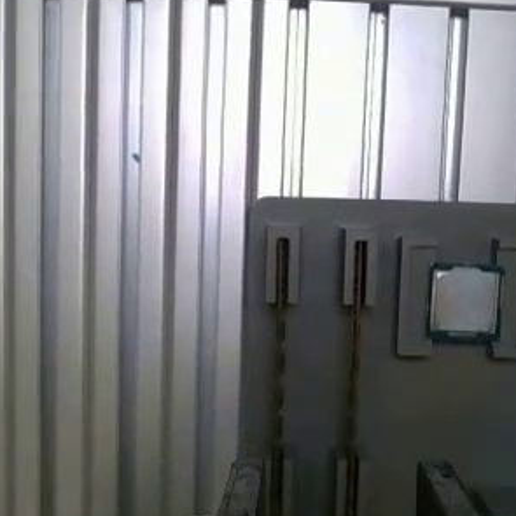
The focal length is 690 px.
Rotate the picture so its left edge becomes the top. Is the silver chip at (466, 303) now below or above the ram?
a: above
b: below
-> b
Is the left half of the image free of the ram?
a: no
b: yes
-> b
